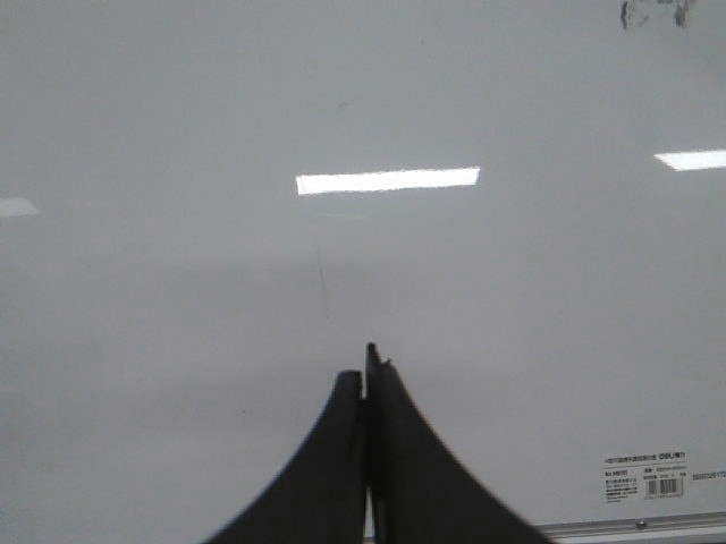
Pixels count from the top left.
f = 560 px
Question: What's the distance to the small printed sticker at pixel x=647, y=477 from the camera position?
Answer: The small printed sticker at pixel x=647, y=477 appears at a camera distance of 320 millimetres.

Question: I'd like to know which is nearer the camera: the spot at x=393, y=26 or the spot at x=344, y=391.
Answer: In the depth comparison of the spot at x=393, y=26 and the spot at x=344, y=391, the closer one is the spot at x=344, y=391.

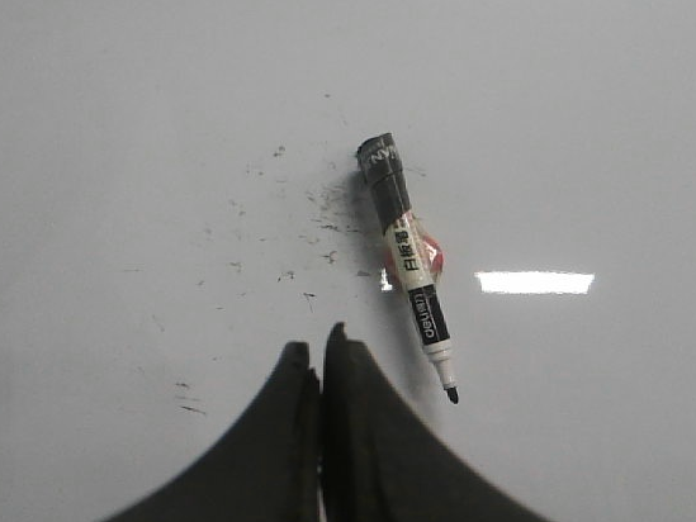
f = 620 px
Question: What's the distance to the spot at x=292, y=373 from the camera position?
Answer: The spot at x=292, y=373 appears at a camera distance of 111 millimetres.

